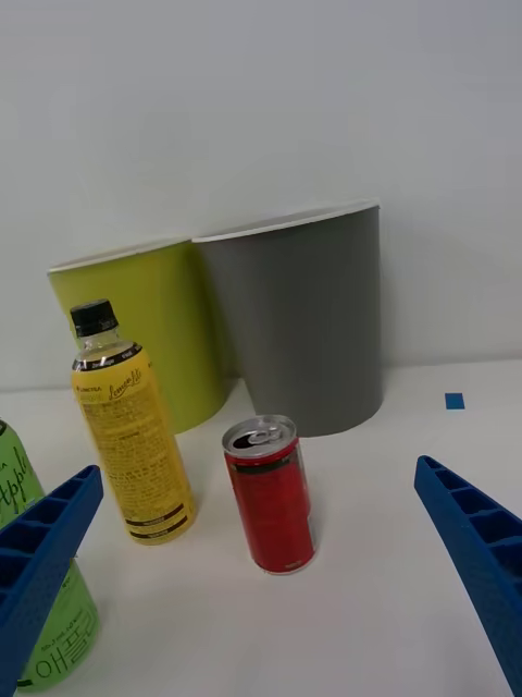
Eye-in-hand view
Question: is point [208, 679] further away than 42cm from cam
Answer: No.

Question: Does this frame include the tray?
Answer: No.

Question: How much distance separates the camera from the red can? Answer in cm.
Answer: Approx. 27.9cm.

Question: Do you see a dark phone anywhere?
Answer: No.

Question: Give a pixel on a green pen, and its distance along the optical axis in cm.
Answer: Not in frame.

